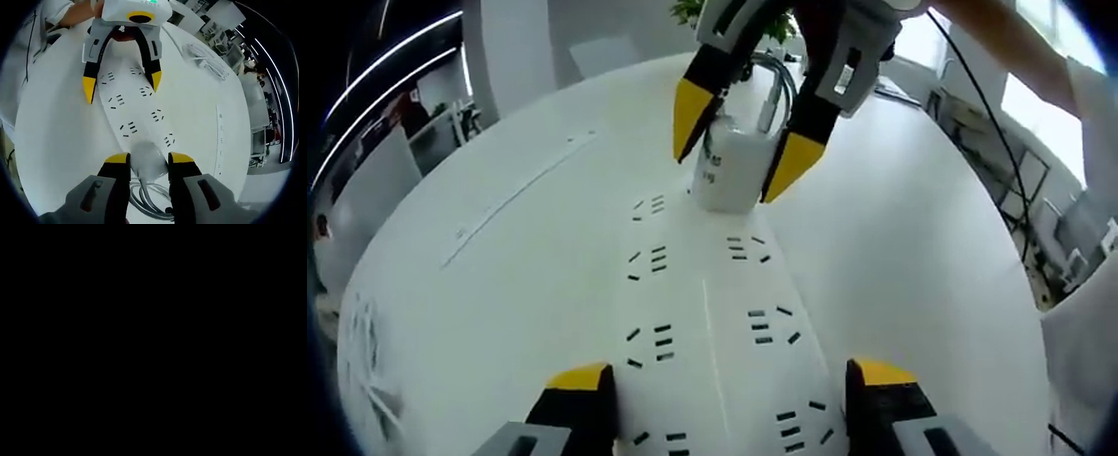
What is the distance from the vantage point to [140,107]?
15.2cm

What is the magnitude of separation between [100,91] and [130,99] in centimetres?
5.5

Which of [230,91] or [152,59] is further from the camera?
[230,91]

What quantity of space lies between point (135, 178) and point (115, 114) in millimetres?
122

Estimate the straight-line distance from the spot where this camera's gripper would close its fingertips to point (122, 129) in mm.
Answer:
61

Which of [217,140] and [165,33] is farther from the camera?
[165,33]

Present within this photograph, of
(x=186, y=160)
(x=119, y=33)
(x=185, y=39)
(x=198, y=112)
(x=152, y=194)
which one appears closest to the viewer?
(x=186, y=160)

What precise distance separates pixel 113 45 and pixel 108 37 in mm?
133

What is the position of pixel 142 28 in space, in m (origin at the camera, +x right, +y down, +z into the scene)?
(-0.009, -0.119, 0.104)

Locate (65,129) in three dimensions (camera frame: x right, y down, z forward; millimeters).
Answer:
(-148, 31, 127)

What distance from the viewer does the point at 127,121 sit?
0.143 m

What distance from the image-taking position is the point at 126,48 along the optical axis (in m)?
0.214

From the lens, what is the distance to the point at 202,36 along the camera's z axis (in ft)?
7.919

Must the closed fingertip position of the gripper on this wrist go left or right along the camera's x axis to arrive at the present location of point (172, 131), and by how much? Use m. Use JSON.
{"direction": "right", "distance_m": 0.036}

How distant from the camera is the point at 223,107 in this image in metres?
0.302

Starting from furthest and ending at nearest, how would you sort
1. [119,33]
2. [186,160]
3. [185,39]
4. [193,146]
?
1. [185,39]
2. [193,146]
3. [119,33]
4. [186,160]

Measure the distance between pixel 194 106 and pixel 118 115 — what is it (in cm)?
18.8

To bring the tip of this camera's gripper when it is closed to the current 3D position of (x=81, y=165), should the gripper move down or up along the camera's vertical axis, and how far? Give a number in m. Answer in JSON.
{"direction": "down", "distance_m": 0.038}

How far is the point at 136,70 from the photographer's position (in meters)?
0.169

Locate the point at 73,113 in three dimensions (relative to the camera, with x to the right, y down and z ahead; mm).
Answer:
(-137, 3, 139)

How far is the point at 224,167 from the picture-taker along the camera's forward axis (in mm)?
235

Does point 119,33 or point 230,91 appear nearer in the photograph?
point 119,33

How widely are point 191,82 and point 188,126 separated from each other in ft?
0.439

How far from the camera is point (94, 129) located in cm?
14.7

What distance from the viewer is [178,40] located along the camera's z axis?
317 millimetres

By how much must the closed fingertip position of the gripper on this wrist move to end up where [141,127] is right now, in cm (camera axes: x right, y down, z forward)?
(-2.4, -3.2, 1.7)

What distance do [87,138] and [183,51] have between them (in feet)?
1.263
